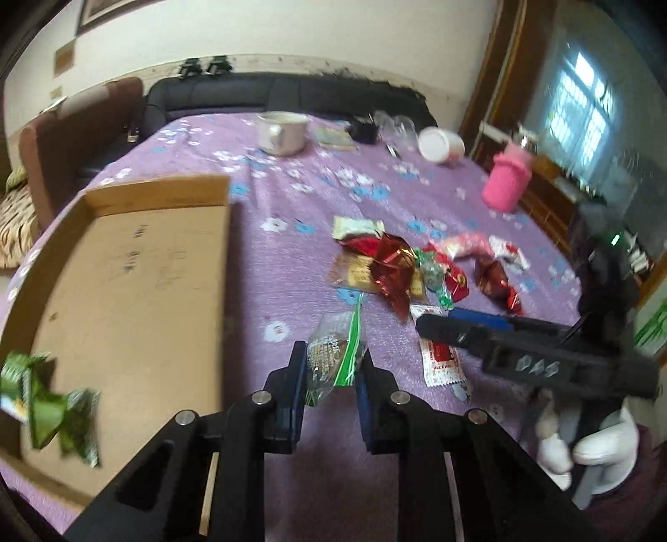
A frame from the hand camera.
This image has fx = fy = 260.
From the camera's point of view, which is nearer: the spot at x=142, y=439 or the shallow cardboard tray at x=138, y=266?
spot at x=142, y=439
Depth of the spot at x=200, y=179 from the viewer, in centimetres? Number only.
23.2
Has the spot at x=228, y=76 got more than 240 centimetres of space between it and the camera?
No
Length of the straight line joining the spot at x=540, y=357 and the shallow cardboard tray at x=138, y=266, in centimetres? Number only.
28.4
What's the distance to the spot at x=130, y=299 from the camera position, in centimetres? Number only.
15.7
